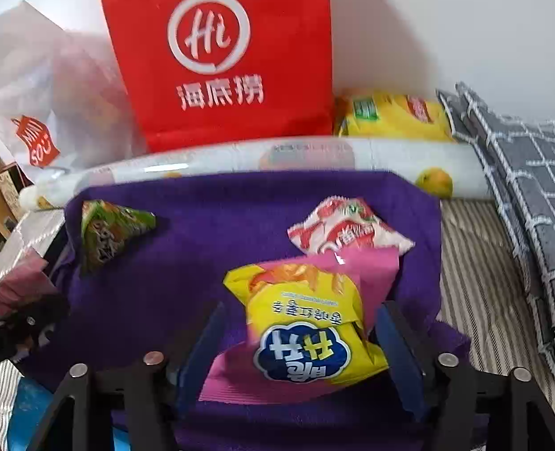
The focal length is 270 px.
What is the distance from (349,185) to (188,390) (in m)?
0.19

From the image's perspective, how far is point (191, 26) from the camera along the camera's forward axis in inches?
7.79

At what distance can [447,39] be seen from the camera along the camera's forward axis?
24.4 centimetres

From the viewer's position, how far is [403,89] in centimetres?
31.3

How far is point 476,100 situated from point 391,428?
28.3 cm

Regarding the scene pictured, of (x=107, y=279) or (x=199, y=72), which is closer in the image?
(x=107, y=279)

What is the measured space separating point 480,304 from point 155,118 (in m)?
0.37

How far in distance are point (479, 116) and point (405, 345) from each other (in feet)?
0.78

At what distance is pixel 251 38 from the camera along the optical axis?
0.20 m

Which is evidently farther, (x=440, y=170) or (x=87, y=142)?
(x=87, y=142)

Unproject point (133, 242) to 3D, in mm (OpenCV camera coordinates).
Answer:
(-138, 15, 236)

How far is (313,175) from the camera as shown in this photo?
0.23 m

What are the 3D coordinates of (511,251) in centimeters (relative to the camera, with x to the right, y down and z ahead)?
(21.3, 2.2, 18.2)

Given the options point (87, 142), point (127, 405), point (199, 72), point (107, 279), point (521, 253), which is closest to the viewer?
point (127, 405)

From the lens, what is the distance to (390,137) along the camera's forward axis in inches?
9.66

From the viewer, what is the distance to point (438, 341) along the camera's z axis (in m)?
0.11

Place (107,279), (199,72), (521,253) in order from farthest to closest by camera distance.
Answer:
(199,72), (107,279), (521,253)

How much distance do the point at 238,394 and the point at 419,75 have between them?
15.56 inches

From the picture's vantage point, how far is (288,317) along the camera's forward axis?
0.355 feet

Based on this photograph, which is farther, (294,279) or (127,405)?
(294,279)

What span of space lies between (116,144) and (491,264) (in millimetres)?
436

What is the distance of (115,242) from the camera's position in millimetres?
218

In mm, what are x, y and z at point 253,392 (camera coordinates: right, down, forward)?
(-12, 75, 108)
